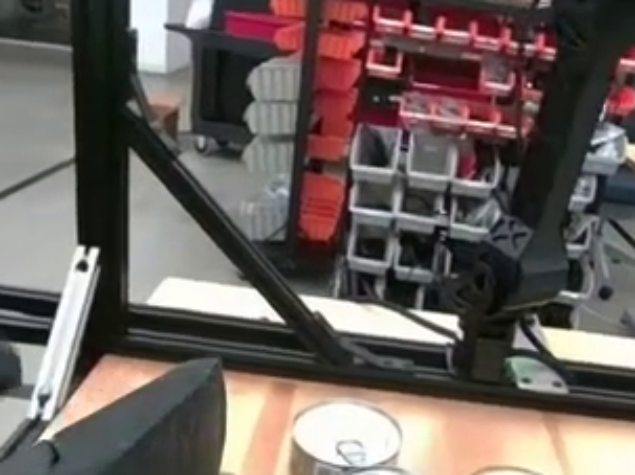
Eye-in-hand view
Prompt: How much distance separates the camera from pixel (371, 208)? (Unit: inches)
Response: Pixel (371, 208) sits about 94.3 inches away.

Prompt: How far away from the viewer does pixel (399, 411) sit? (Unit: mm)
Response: I'd estimate 604 millimeters.

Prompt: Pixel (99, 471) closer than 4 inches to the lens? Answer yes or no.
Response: yes

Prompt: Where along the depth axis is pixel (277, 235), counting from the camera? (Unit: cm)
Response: I'd say 281.9 centimeters.

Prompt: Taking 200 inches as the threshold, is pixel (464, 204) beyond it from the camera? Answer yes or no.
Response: no

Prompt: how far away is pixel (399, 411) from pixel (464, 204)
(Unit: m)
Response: Looks like 1.843 meters.

